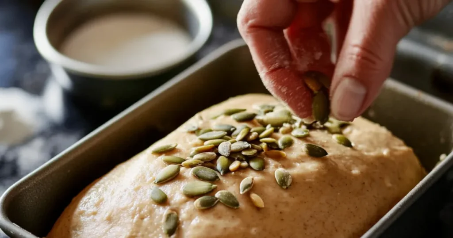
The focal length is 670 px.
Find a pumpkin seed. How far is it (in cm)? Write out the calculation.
Pixel: (198, 188)
Edges: (182, 190), (216, 186)
Size in the image = sqrt((216 - 182)**2 + (190 - 186)**2) = 34 px
True size ~ 1.5 cm
Distance = focal length * true size / size in the image = 670 * 1.5 / 34 = 29.6 cm
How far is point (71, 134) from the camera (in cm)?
40.7
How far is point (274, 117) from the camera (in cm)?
34.1
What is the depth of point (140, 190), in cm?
30.2
